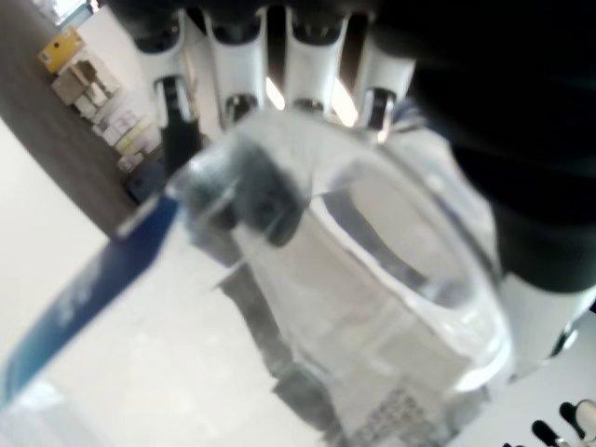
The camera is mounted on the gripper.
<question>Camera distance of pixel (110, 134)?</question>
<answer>5.50 meters.</answer>
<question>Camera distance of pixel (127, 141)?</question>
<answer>5.54 meters.</answer>
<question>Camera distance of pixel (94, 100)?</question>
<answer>5.07 meters.</answer>
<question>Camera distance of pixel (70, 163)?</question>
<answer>3.11 meters.</answer>
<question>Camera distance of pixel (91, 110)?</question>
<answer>5.08 meters.</answer>
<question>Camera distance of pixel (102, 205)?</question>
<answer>3.24 meters.</answer>
